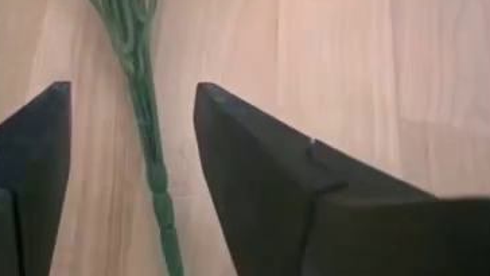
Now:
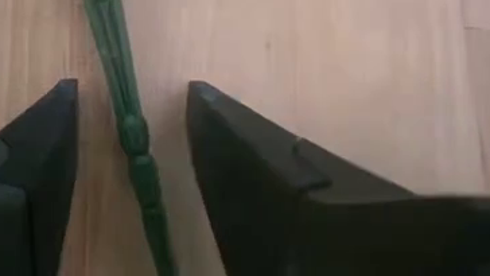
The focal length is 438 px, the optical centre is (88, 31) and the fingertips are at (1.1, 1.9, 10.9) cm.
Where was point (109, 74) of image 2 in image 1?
[145, 138]
